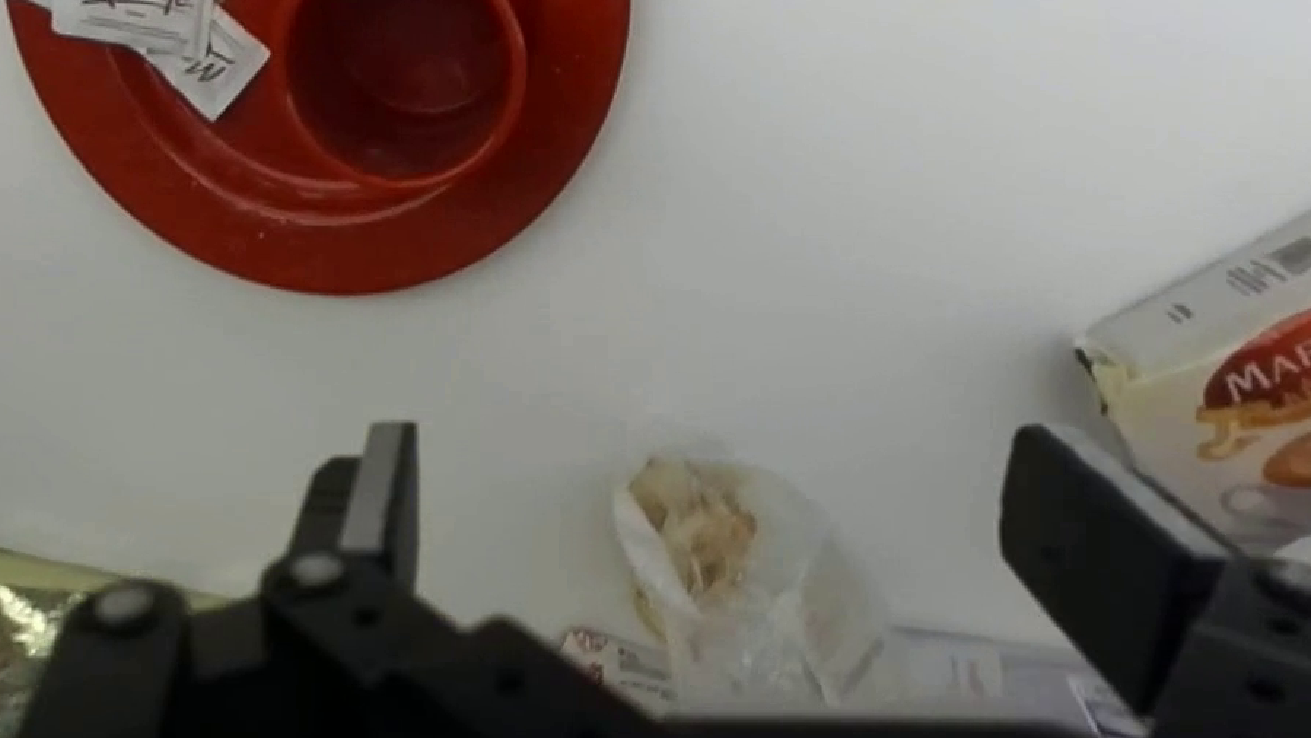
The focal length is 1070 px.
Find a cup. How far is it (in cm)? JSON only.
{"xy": [403, 50], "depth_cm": 45.5}
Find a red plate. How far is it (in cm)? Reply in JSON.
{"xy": [234, 191], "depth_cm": 48.5}
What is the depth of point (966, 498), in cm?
52.8
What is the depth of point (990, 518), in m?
0.531
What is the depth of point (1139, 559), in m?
0.128
